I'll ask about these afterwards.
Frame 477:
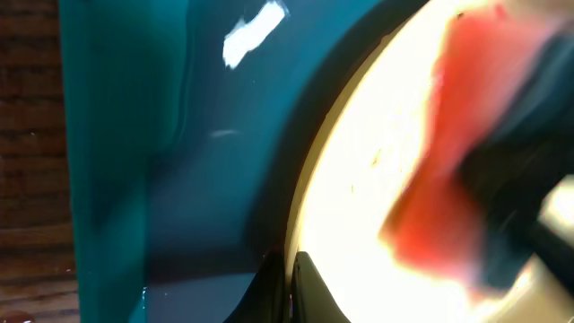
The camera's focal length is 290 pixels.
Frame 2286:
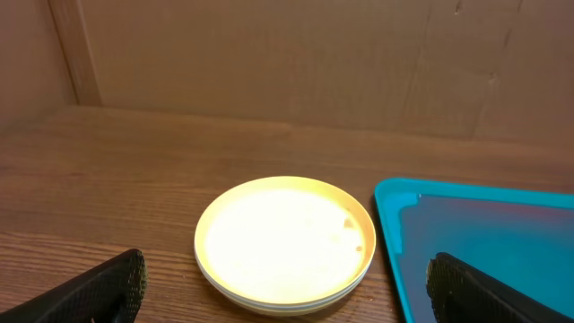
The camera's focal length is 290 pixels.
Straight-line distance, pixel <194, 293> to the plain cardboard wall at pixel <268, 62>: 0.44m.
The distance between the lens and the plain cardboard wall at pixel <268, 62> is 0.57m.
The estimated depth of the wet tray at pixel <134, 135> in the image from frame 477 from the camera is 0.08m.
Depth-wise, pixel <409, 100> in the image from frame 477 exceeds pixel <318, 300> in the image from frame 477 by 0.03m.
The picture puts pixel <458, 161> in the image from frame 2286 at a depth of 0.51m.
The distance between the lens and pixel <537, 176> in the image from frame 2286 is 0.47m.
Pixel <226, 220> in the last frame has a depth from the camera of 0.33m.
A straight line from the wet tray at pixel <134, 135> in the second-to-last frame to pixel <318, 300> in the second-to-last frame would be 0.06m long.
